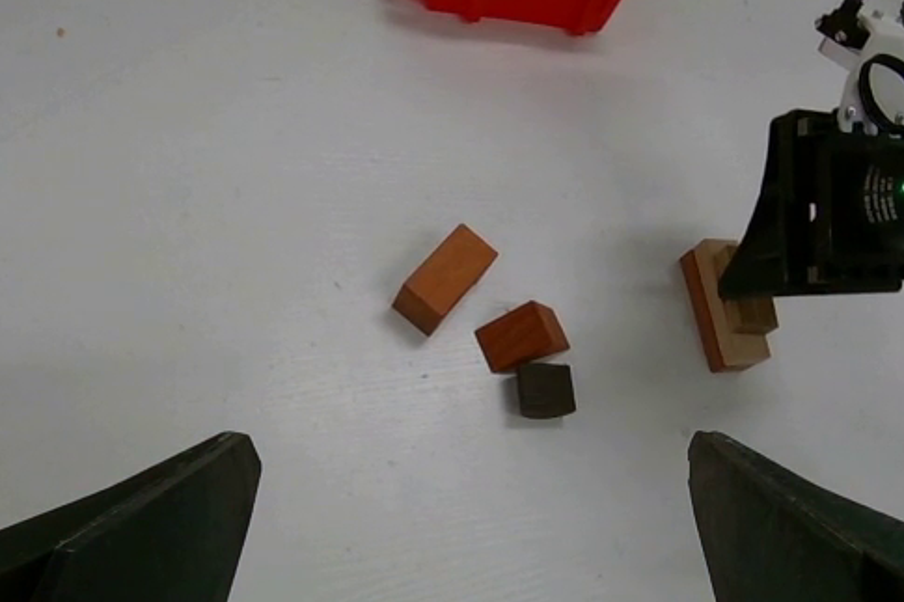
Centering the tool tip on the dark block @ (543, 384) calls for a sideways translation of 0.034 m right.
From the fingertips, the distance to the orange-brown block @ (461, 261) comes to 0.287 m.
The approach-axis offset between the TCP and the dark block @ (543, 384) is 0.181 m.
